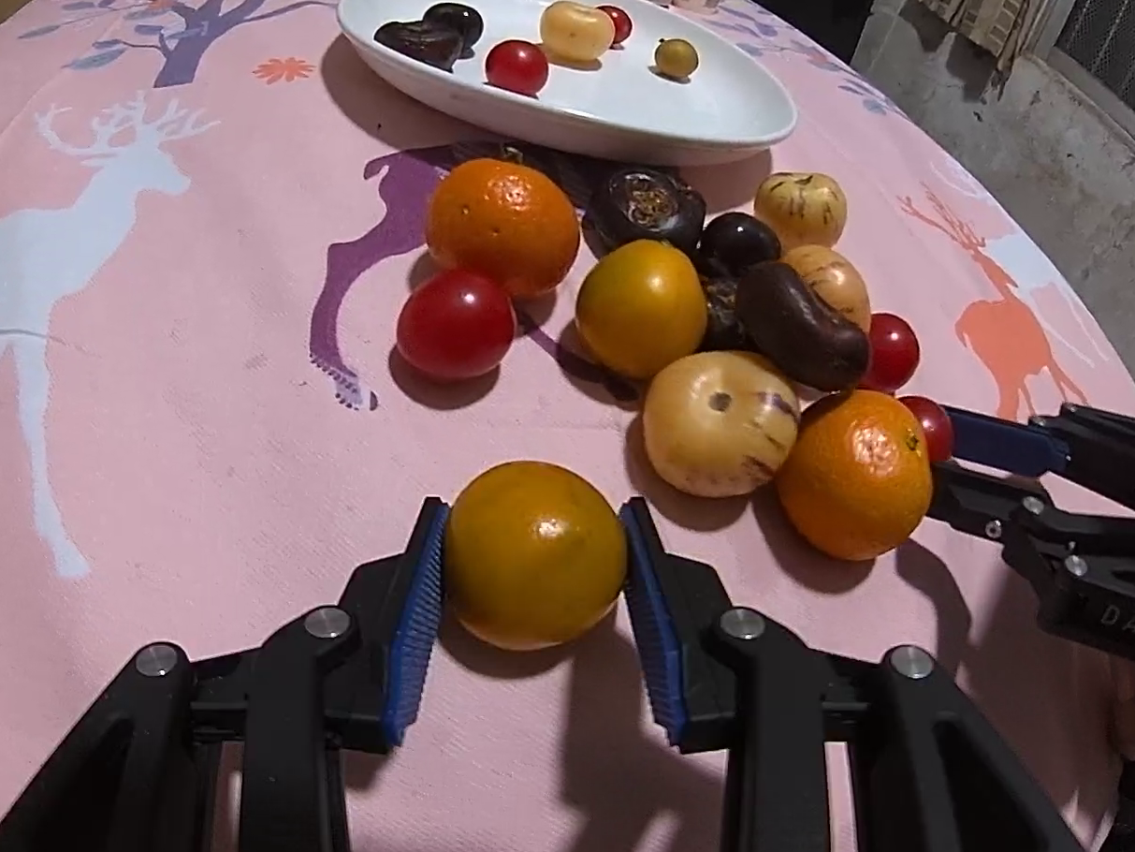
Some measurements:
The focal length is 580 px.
> If the pale round fruit at (720,418) should be pushed toward the orange at (496,219), do the fingers go on its left or right side in the camera image?
right
> From the camera's view, is the claim 'the pale round fruit at (720,418) is not right of the red tomato at (455,329)' mistaken?
yes
